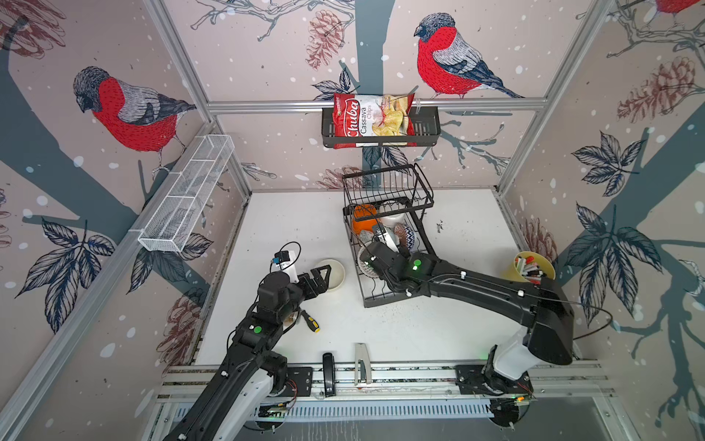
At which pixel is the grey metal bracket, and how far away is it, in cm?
(361, 351), 77.8 cm
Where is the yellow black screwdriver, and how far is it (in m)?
(311, 323), 0.835 m
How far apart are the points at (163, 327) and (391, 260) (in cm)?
69.7
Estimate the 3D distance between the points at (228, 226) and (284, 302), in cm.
68.4
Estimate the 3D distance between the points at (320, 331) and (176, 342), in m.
0.433
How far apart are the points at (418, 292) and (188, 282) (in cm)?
75.8
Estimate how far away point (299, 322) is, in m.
0.856
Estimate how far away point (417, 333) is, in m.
0.837
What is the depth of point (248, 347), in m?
0.534
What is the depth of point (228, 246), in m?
1.106
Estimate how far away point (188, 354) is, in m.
0.847
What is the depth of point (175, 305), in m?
0.809
